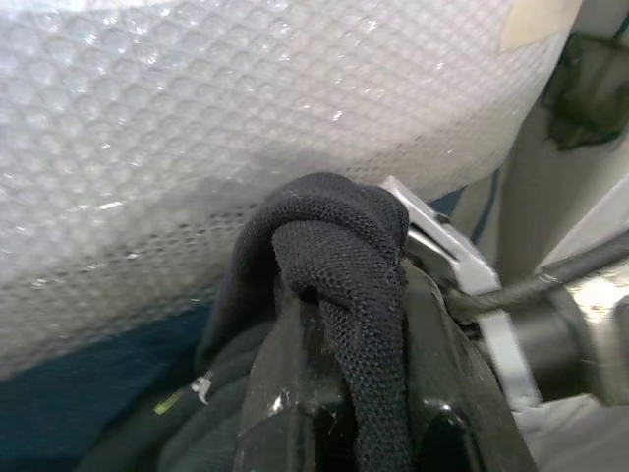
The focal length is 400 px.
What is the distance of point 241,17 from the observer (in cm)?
15.3

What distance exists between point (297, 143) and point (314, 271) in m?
0.141

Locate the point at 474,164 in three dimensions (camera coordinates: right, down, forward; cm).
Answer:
(12.2, -5.5, 31.0)

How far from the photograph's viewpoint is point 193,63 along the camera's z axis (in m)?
0.154

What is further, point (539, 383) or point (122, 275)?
point (122, 275)

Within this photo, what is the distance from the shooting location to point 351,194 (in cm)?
8.5

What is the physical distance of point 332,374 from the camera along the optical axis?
0.060 m

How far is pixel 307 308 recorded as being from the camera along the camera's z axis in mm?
71

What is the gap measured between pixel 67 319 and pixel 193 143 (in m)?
0.117

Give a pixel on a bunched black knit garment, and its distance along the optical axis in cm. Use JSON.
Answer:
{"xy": [338, 256], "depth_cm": 7.0}

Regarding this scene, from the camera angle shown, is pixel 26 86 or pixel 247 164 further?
pixel 247 164

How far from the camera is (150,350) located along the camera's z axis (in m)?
0.248

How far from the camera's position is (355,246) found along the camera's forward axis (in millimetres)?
73

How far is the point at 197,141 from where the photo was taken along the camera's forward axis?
17.3 centimetres

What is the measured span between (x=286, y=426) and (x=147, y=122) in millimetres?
141

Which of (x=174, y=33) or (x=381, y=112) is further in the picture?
(x=381, y=112)

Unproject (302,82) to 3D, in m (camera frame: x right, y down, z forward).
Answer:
(-0.007, -0.070, 0.181)

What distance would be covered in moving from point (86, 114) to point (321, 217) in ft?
0.385
